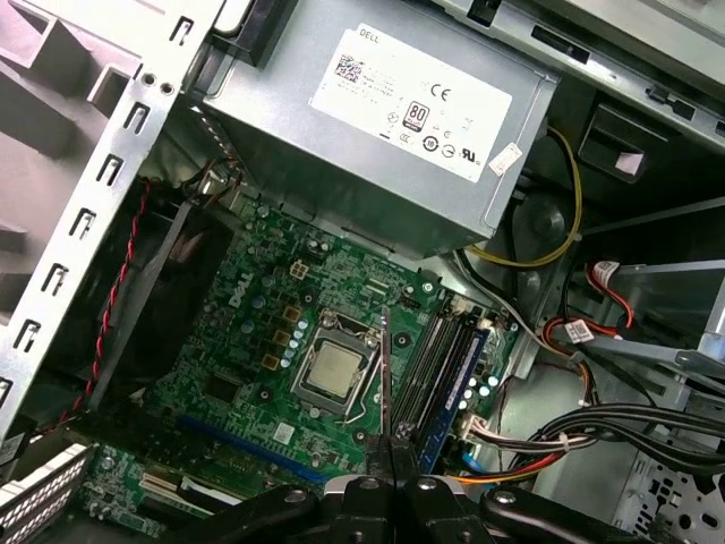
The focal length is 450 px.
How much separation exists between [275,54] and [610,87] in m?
0.14

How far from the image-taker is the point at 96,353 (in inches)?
6.63

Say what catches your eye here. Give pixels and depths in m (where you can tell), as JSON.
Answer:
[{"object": "power supply", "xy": [374, 126], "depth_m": 0.188}, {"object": "socket", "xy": [331, 375], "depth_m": 0.319}, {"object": "ram", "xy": [385, 375]}, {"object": "blue stick", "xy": [461, 387], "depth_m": 0.306}]

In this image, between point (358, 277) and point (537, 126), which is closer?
point (537, 126)

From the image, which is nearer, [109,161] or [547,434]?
[109,161]

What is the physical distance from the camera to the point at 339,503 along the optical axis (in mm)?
109

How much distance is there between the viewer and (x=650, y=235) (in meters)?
0.27

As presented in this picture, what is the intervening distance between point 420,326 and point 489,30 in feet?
0.66

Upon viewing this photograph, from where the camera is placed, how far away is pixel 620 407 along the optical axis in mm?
278

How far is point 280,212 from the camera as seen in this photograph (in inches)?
12.83

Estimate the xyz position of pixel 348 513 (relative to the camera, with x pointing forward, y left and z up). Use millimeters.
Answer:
(97, 3, -51)

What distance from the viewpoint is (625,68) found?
0.623 ft

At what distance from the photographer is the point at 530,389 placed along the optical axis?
353 millimetres

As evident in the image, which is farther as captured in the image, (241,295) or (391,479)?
(241,295)

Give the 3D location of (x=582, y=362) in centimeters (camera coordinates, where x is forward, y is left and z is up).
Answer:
(31.4, -15.5, -6.0)

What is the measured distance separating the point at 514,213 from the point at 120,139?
28.1 centimetres

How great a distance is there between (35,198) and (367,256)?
243 mm

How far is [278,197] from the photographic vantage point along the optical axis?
1.048ft
